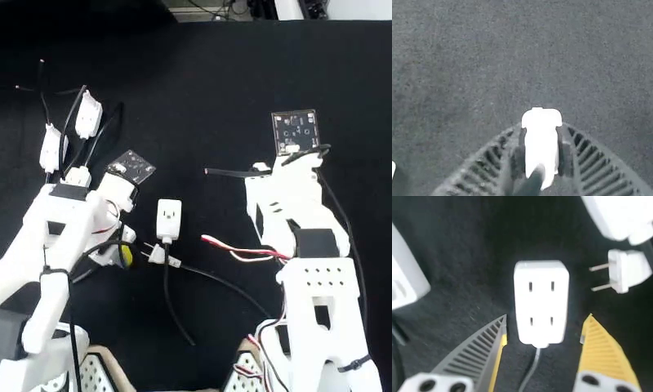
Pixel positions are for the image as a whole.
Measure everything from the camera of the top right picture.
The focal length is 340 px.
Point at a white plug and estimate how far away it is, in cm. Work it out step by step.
Pixel: (541, 119)
Endpoints: (525, 148), (557, 148)
Span in pixels = 557 − 525 = 32 px
Real span ≈ 1.1 cm
Distance = focal length × real span ÷ span in pixels = 340 × 1.1 ÷ 32 = 11.7 cm
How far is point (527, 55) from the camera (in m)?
0.231
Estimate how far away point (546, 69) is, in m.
0.228
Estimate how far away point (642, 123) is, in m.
0.217
